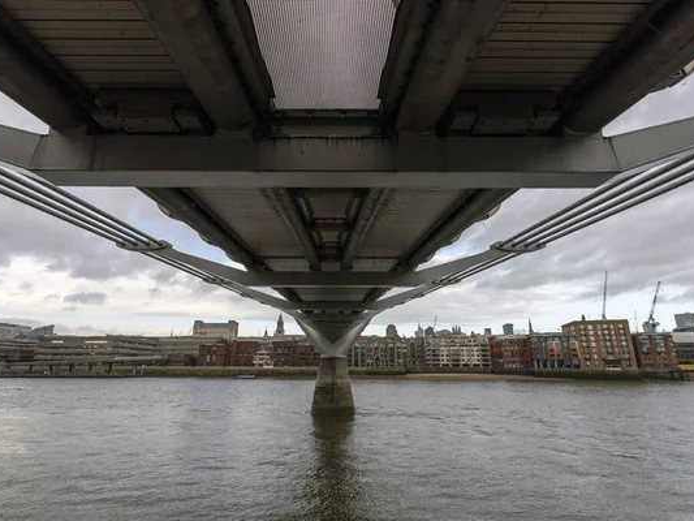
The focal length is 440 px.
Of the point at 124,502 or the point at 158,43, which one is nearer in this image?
the point at 158,43

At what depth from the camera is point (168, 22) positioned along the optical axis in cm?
353

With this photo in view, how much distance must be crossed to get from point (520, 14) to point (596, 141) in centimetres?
244

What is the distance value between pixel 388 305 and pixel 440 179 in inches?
755

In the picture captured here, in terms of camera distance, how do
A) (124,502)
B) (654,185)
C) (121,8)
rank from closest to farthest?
(121,8) → (654,185) → (124,502)

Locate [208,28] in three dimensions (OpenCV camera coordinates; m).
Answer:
(-1.18, -1.99, 3.76)

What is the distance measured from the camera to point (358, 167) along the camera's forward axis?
5877mm

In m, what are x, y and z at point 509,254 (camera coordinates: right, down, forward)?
(4.49, -0.17, 12.49)

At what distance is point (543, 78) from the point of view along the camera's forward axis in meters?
5.20

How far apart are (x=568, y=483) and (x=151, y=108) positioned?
16.0m

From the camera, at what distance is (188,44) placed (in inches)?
151

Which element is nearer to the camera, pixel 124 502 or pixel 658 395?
pixel 124 502

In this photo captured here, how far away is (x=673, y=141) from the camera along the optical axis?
218 inches

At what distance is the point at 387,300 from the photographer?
79.8ft

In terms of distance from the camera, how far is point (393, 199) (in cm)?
938

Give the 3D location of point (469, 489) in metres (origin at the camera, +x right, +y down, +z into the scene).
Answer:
(3.64, 6.82, 13.43)

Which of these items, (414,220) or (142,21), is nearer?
(142,21)

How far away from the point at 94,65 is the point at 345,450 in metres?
18.2

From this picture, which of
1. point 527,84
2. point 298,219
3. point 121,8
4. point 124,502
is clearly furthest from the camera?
point 124,502

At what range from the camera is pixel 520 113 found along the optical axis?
539 cm

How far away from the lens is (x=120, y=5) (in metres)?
3.87

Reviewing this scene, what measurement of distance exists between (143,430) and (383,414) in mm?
16627

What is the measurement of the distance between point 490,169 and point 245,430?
2371 cm
